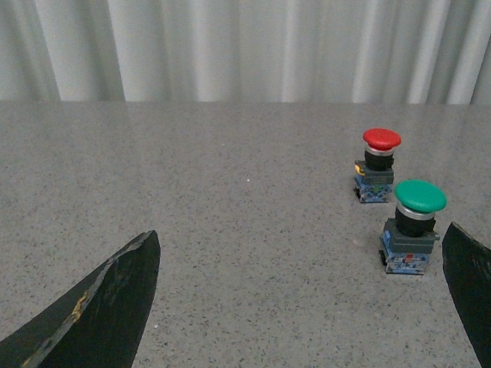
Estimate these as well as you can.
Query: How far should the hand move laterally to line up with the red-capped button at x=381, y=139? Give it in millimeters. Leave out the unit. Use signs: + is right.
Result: 110
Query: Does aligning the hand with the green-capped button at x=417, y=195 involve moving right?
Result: yes
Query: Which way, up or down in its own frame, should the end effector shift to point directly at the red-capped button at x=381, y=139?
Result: down
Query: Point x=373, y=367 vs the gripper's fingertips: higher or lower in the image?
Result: lower
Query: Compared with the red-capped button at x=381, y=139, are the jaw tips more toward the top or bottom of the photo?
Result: bottom
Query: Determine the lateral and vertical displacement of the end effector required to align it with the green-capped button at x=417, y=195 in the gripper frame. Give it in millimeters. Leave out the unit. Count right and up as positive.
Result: [109, -81]
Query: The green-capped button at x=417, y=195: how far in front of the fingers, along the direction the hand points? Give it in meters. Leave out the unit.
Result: 0.139
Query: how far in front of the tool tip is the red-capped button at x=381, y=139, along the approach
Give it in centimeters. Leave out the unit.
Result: 23.4
